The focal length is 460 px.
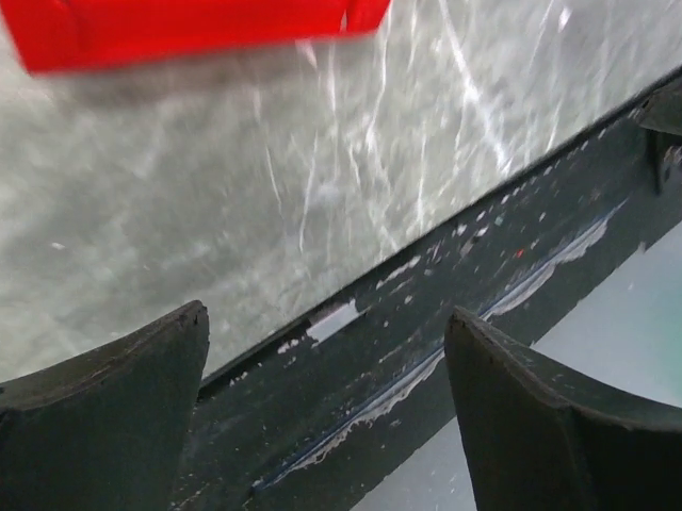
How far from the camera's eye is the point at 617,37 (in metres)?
0.306

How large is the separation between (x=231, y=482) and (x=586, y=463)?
0.203 m

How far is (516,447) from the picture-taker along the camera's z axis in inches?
3.39

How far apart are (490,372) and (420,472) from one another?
22.8 cm

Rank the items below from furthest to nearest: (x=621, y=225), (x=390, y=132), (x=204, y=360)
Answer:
(x=621, y=225), (x=390, y=132), (x=204, y=360)

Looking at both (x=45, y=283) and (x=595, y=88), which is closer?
(x=45, y=283)

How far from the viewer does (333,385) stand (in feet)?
0.802

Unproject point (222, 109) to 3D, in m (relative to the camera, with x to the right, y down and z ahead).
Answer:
(-0.048, -0.059, 0.185)

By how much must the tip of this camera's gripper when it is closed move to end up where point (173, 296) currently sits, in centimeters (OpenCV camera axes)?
(-6.5, -0.1, 4.3)

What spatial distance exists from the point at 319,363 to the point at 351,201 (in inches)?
3.33

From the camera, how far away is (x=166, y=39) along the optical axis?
14.0 cm

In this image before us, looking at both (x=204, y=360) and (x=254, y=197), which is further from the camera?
(x=254, y=197)

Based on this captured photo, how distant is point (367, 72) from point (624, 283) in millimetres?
300

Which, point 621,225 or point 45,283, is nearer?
point 45,283

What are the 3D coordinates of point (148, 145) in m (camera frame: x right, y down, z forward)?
(-0.073, -0.042, 0.174)

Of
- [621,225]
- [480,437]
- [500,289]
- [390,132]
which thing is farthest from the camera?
[621,225]

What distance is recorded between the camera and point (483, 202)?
275 millimetres

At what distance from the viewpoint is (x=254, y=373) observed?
21.9 cm

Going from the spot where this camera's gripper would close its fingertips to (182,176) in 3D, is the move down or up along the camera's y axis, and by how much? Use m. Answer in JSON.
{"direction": "up", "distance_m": 0.050}

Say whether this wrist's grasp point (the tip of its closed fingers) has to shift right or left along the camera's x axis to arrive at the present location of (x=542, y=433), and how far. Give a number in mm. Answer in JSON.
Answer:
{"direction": "right", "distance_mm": 38}

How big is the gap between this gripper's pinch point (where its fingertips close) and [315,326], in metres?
0.085

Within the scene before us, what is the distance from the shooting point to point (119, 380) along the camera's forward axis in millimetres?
90

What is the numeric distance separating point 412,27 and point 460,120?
0.184 ft

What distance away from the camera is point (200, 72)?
0.178 meters

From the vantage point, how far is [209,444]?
0.214 m

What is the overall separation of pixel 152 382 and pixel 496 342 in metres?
0.080

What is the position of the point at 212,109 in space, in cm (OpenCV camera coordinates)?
(-5.1, -5.8, 18.3)
